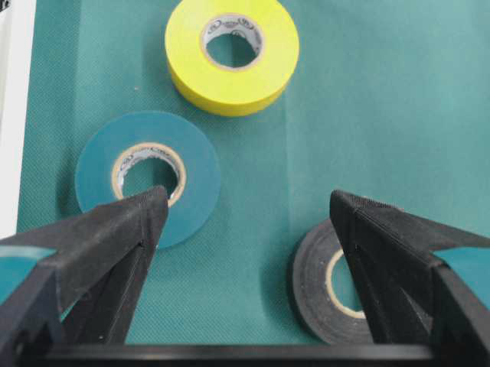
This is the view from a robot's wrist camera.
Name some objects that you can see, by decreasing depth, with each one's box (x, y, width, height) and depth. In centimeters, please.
- yellow tape roll: [165, 0, 134, 116]; 26.1 cm
- blue tape roll: [75, 112, 145, 136]; 24.5 cm
- black tape roll: [290, 219, 83, 125]; 23.9 cm

